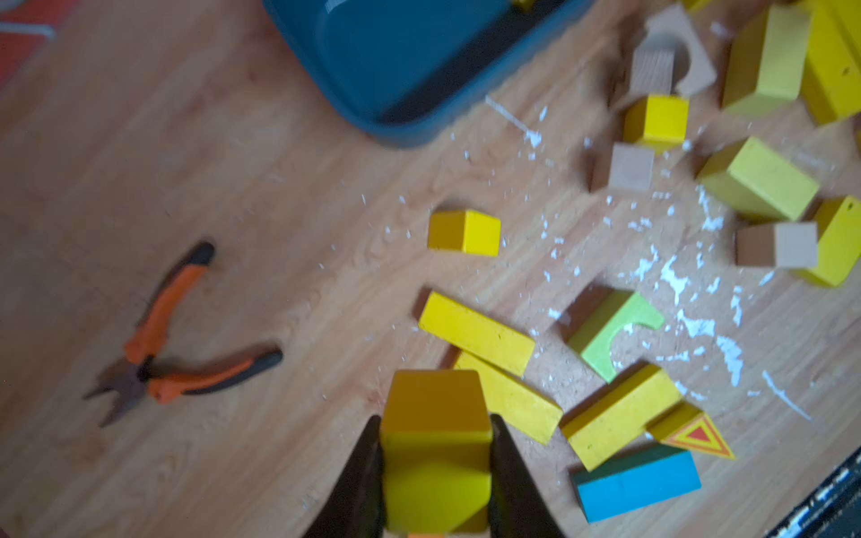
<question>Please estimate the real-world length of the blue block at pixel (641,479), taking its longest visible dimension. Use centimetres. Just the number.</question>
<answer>8.9</answer>
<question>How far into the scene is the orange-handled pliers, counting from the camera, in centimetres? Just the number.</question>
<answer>24.5</answer>
